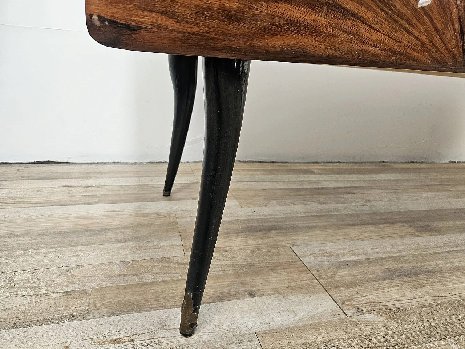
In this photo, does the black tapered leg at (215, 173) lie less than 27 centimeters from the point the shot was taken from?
No.

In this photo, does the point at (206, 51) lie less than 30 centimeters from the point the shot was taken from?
No.

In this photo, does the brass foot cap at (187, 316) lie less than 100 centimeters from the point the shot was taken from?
Yes.

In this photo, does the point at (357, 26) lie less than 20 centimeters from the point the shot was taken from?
No.

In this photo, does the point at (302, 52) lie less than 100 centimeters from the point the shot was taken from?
Yes.

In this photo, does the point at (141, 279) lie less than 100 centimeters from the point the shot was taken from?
Yes.

